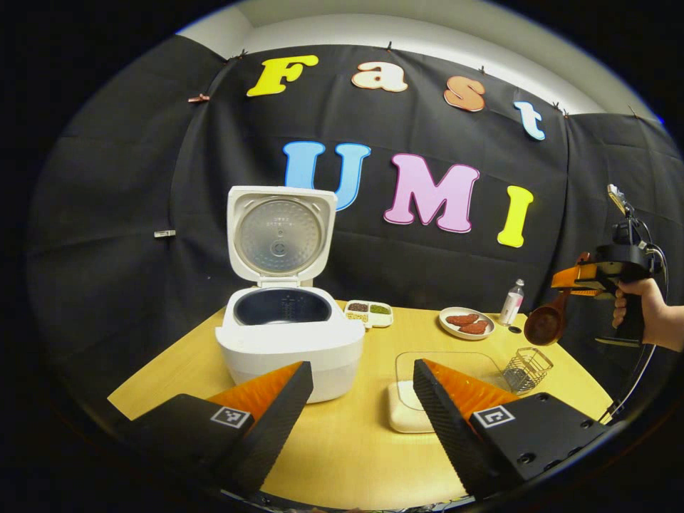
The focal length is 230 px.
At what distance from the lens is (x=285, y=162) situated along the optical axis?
0.80 metres

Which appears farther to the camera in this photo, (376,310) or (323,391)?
(376,310)

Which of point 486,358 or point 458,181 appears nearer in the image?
point 486,358

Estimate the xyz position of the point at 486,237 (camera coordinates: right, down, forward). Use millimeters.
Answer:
(569, -90, 767)

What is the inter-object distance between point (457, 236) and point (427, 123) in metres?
0.53

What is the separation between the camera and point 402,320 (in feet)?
2.34

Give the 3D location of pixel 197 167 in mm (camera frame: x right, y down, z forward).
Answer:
(-630, -435, 762)

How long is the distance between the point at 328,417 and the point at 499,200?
3.154 ft

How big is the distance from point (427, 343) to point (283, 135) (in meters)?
0.97

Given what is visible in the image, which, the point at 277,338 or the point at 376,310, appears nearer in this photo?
the point at 277,338

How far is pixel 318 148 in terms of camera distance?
2.567ft

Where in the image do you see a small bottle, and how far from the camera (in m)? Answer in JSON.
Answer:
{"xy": [513, 301], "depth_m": 0.615}

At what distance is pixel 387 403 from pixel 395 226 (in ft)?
2.19

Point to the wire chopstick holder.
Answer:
(524, 368)

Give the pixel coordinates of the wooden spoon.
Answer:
(543,324)

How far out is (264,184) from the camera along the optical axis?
2.721 ft

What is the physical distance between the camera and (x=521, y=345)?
0.51m

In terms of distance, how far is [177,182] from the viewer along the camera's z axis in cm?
73.6

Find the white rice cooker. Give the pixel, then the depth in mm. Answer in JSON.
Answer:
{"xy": [289, 342], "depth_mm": 285}

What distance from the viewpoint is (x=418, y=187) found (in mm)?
776

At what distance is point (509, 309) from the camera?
62.7cm
